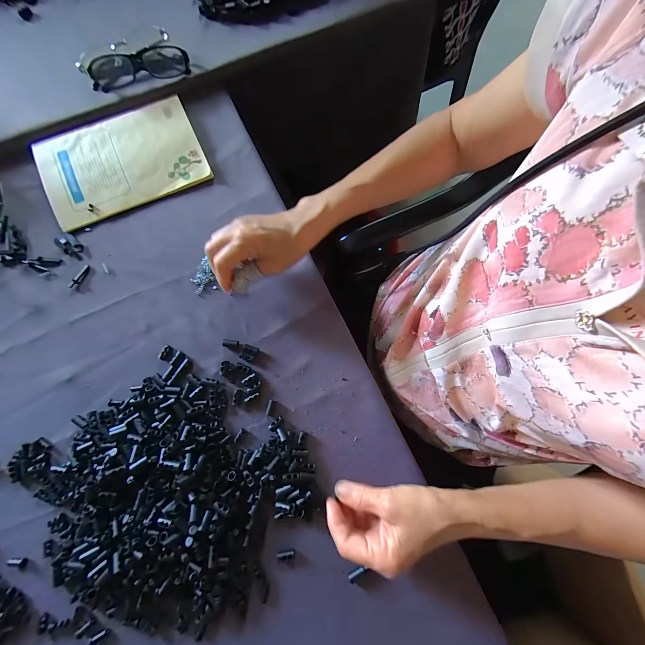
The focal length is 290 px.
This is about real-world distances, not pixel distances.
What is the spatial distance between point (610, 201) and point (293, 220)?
23.9cm

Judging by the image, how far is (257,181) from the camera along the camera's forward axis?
1.314 feet

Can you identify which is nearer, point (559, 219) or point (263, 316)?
point (559, 219)

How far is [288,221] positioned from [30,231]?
1.183 feet

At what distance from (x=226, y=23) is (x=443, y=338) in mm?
568

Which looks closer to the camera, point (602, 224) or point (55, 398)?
point (602, 224)

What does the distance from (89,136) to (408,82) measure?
1.926ft

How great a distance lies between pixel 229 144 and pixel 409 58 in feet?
1.33

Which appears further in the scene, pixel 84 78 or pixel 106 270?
pixel 84 78

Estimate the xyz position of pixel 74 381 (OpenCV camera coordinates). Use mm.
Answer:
(-298, 71, 347)

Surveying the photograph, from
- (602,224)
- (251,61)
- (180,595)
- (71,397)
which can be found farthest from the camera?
(251,61)

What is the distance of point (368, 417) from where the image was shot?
336mm

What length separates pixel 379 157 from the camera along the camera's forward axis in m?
0.33

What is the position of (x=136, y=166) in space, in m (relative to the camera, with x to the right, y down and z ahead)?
(-0.255, -0.213, 0.395)

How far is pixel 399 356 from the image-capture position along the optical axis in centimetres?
35.1

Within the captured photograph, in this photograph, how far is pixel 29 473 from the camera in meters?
0.32

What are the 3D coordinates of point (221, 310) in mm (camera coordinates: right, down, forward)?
(-127, -15, 363)

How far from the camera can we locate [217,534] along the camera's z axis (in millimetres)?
293

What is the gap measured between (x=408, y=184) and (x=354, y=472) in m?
0.33

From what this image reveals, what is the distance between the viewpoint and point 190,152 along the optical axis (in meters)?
0.40

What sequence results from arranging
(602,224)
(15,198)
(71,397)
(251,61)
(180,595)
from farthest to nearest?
(251,61) → (15,198) → (71,397) → (180,595) → (602,224)

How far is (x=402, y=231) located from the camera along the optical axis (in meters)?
0.42

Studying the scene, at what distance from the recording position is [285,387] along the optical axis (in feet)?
1.13
